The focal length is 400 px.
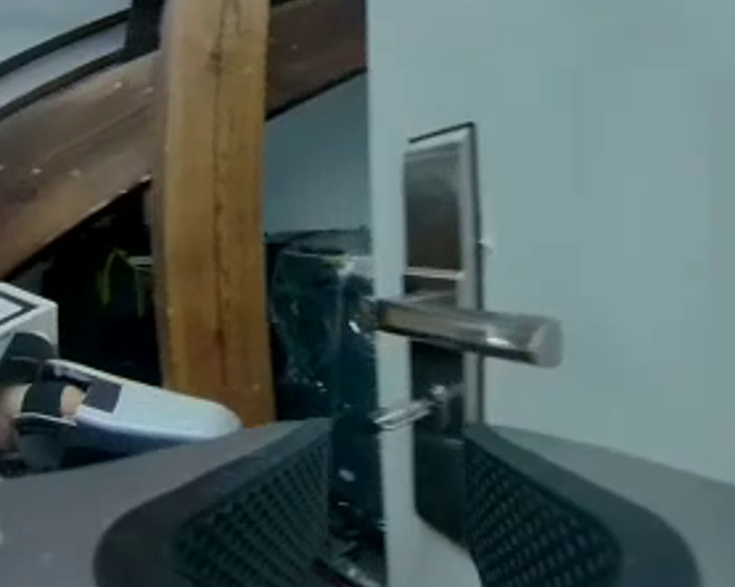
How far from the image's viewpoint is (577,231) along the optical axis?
8.07 inches

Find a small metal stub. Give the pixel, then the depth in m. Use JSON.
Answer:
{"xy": [408, 416], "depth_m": 0.333}

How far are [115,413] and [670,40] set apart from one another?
32.3 centimetres

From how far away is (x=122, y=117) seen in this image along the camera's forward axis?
2.011ft

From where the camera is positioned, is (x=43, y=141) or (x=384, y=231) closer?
(x=384, y=231)

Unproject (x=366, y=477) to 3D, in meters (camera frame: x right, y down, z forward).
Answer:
(-0.010, 0.538, 1.144)

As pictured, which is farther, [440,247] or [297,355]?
[297,355]

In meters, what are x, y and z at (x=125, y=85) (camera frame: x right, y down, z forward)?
(-0.442, -0.353, 0.604)

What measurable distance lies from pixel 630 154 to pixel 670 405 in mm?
132

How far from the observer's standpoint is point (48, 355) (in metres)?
0.19

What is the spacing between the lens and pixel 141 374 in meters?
1.10

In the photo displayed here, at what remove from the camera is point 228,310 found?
24.56 inches

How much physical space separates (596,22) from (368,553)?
1470 millimetres

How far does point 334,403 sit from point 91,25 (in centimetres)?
209.2

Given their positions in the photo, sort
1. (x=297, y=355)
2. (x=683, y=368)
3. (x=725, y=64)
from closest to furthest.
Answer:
(x=725, y=64) → (x=683, y=368) → (x=297, y=355)

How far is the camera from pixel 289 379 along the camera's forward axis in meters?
1.24

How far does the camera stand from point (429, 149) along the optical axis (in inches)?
11.30

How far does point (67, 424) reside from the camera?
0.16 metres
